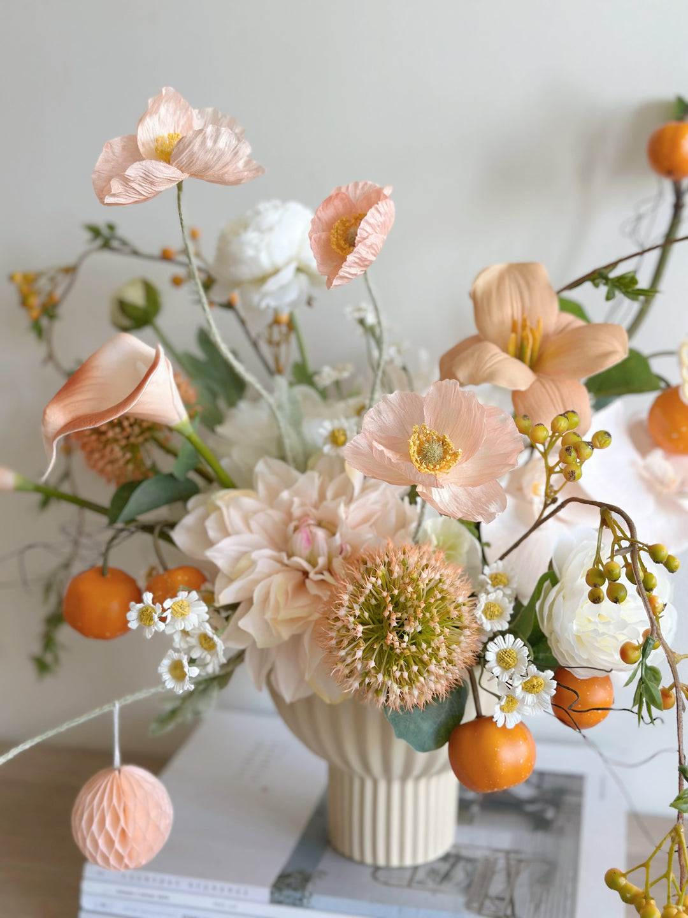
Operator: teleop here, will the peach honeycomb paper ball fit between the pads at 2 centimeters open?
Robot: No
Operator: For my lab report, what is the width of the orange persimmon fruit at pixel <491, 755>?
Robot: Roughly 4.2 centimeters
Operator: Report the longest visible dimension of the white string at pixel <116, 737>.
Robot: Roughly 3.6 centimeters
Operator: From this photo, how wide is the flower stem at pixel <221, 344>?
Robot: Roughly 0.4 centimeters
Operator: How long is the cream fluted ceramic vase at its longest point?
Robot: Roughly 13.9 centimeters
Operator: I want to know how far the orange persimmon fruit at pixel <491, 755> is from the flower stem at pixel <221, 344>.
Robot: Roughly 24.2 centimeters
Operator: Checking: how far is the peach honeycomb paper ball from my camera right now?
Robot: Roughly 64.9 centimeters
